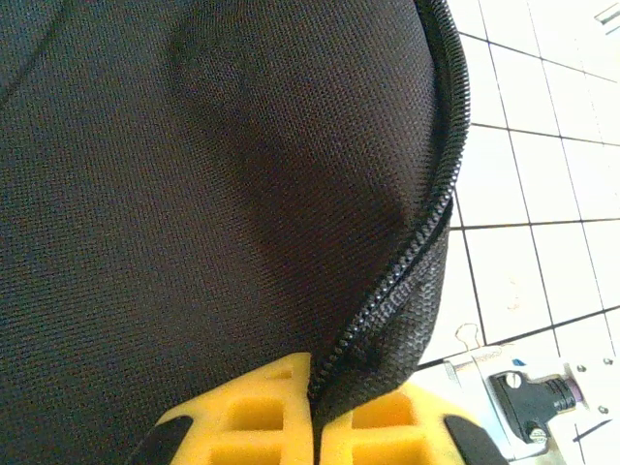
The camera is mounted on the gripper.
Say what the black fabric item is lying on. The black fabric item is on a white surface marked with grid lines.
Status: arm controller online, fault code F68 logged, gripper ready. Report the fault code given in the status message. The fault code is F68.
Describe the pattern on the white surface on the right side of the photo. It has a grid of dark lines.
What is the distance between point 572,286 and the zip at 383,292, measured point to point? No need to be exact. Looks like 42cm.
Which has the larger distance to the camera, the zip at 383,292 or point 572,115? Point 572,115 is the farther one.
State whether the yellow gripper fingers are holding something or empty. They are holding the edge of the black fabric.
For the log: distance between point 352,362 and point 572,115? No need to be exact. I'd say 53cm.
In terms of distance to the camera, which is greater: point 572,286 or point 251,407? Point 572,286 is the farther one.
